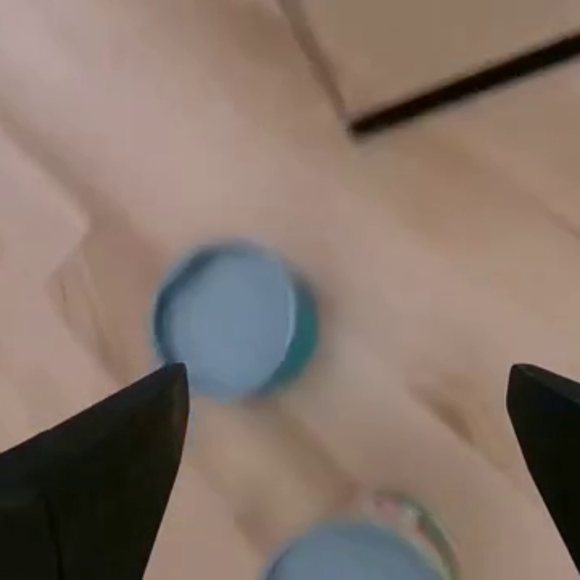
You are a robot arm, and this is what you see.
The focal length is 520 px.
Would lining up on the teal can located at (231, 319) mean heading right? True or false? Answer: False.
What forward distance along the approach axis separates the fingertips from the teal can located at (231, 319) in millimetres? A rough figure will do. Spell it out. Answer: Ninety-eight millimetres.
